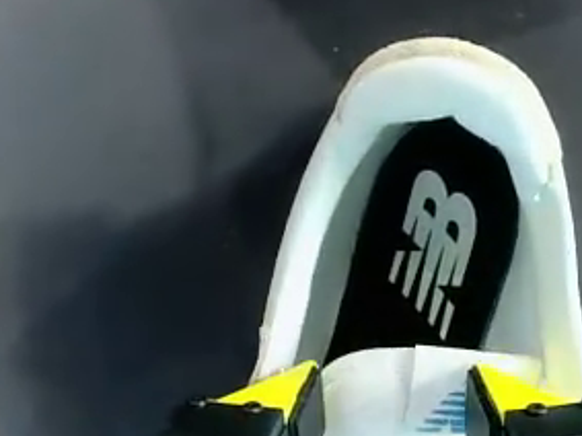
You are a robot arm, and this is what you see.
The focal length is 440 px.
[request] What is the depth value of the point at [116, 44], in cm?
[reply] Maybe 25.2 centimeters.
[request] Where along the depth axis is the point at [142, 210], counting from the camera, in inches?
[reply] The camera is 9.2 inches from the point at [142, 210].
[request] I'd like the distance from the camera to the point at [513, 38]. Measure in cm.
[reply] The camera is 18.4 centimeters from the point at [513, 38].
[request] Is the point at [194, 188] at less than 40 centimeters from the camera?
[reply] Yes
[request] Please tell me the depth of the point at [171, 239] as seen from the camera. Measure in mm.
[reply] Depth: 226 millimeters.
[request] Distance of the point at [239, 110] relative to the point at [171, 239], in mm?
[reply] It's about 76 millimeters.
